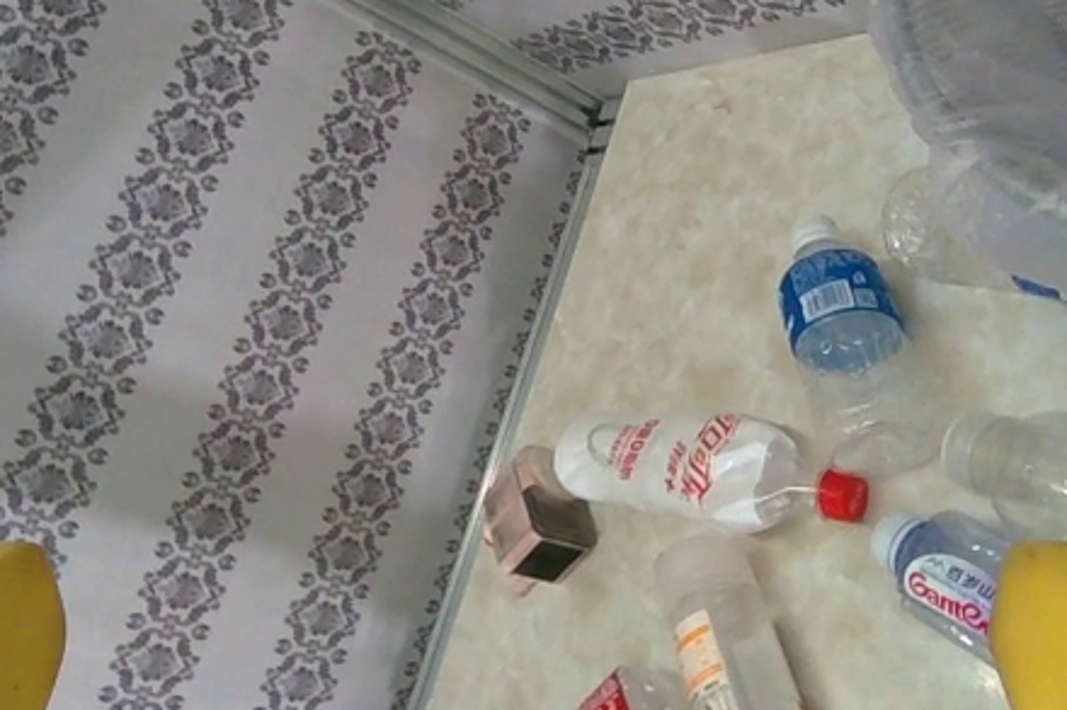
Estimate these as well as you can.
> After mirroring the image left-to-right, which would appear higher, the white cap @ (816, 226) or the blue-labelled bottle @ (874, 413)?
The white cap.
> If fog creeps into the image from the top edge, which of the white cap @ (816, 226) or the blue-labelled bottle @ (874, 413) is swallowed first?
The white cap.
